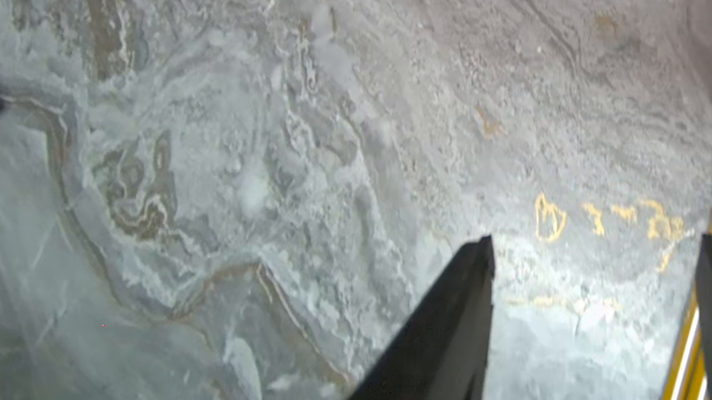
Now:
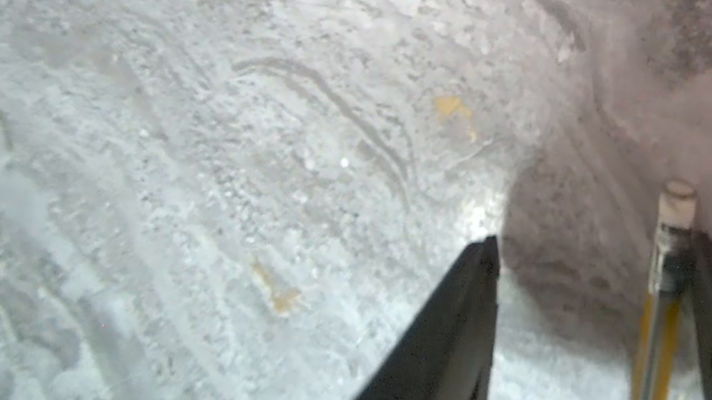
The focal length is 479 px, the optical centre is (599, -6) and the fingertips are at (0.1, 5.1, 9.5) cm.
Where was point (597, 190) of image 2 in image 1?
[683, 72]
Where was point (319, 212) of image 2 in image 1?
[520, 77]
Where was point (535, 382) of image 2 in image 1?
[638, 183]
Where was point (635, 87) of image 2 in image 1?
[709, 17]
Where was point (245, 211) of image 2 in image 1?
[475, 74]
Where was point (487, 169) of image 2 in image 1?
[622, 57]
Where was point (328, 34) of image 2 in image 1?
out of view
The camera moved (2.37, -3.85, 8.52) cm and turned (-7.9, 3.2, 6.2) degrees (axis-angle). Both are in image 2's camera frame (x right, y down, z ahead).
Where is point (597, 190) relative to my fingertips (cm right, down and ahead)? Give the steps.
In image 1: (683, 72)
Lens distortion: small
Without the rotation = (683, 72) rotated by (7.9, -3.2, -6.2) degrees = (659, -3)
Parallax in y = -3 − 190 = -193 px
Pixels from centre = -3 − (-6) = 3 px
Depth = (focal length × move down − pixels from centre × move ahead) ÷ parallax = (479 × (-3.85) − 3 × 8.52) ÷ (-193) = (-1844.15 − 25.56) ÷ (-193) = -1869.71 ÷ (-193) = 9.7 cm
Right of the camera ≈ 0.0 cm
Down from the camera ≈ 3.7 cm
Offset = (right, down, depth) − fingertips = (0.0, 3.7, 9.7) − (0.1, 5.1, 9.5) = (-0.1, -1.4, 0.2) cm
Between the fingers? maybe
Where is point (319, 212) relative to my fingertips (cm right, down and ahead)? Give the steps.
In image 1: (520, 77)
Lens distortion: small
Without the rotation = (520, 77) rotated by (7.9, -3.2, -6.2) degrees = (500, 20)
Parallax in y = 20 − 212 = -192 px
Pixels from centre = 20 − (-6) = 26 px
Depth = (focal length × move down − pixels from centre × move ahead) ÷ parallax = (479 × (-3.85) − 26 × 8.52) ÷ (-192) = (-1844.15 − 221.52) ÷ (-192) = -2065.67 ÷ (-192) = 10.8 cm
Right of the camera ≈ -6.3 cm
Down from the camera ≈ 4.6 cm
Offset = (right, down, depth) − fingertips = (-6.3, 4.6, 10.8) − (0.1, 5.1, 9.5) = (-6.4, -0.5, 1.3) cm
Between the fingers? no
